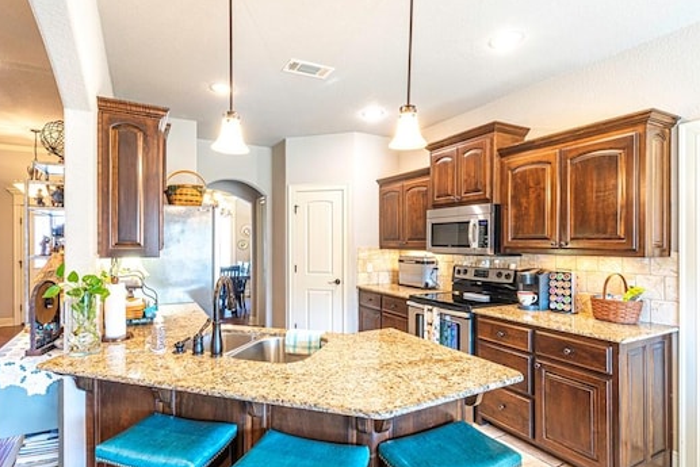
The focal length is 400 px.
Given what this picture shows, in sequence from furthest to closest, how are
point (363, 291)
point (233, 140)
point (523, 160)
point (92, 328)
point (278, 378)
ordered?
point (363, 291) > point (523, 160) > point (233, 140) > point (92, 328) > point (278, 378)

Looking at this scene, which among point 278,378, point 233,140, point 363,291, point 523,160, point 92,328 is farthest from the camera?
point 363,291

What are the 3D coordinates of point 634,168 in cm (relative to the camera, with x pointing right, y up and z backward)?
(175, 40, -258)

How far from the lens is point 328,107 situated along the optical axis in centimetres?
407

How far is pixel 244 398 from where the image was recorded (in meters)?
1.40

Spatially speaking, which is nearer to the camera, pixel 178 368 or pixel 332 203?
pixel 178 368

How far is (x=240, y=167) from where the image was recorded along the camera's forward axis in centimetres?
540

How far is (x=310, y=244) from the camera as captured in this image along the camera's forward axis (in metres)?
5.06

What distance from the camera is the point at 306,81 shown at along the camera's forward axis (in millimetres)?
3436

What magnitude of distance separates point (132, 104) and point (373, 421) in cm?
207

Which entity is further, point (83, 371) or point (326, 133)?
point (326, 133)

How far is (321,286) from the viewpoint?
5002mm

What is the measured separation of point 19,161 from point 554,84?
7468 millimetres

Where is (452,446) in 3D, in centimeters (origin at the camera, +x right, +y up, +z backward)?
(37, -78, -148)

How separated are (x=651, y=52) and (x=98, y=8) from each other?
349 cm

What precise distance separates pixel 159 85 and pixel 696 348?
4339mm

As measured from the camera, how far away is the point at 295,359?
2.09 m

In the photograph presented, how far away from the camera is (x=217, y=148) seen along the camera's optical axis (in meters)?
2.24

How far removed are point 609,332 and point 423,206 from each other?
2254 mm

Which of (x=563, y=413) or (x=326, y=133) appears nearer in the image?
(x=563, y=413)

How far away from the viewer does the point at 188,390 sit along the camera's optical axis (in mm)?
1461

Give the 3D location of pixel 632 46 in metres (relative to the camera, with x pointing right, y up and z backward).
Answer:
(1.94, 1.28, -2.89)

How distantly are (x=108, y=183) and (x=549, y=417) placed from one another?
306 cm
